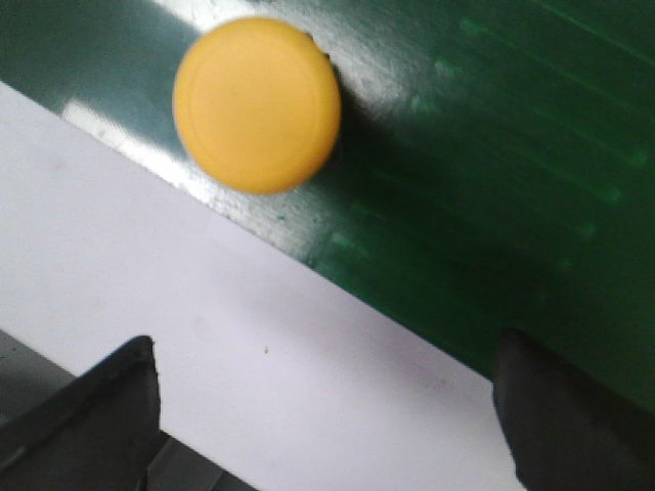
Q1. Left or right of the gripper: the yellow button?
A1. left

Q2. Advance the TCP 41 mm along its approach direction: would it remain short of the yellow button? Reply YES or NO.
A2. NO

